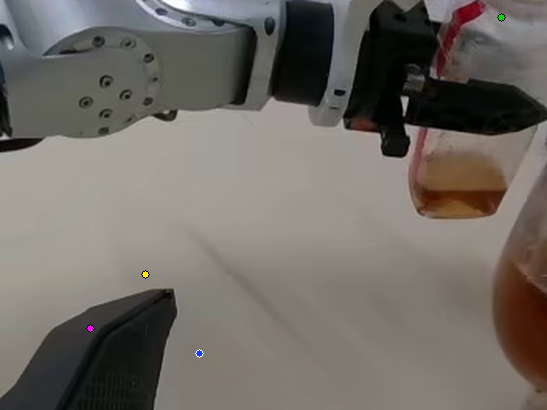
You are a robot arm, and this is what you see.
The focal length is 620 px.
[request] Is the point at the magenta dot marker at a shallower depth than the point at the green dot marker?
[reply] Yes.
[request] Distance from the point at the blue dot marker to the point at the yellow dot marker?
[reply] Around 8.0 cm, point to point.
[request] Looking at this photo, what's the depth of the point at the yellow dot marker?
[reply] Maybe 38.7 cm.
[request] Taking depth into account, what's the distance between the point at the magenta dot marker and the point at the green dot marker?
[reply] I get 23.8 cm.
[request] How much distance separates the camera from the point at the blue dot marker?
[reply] 32.9 cm, roughly.
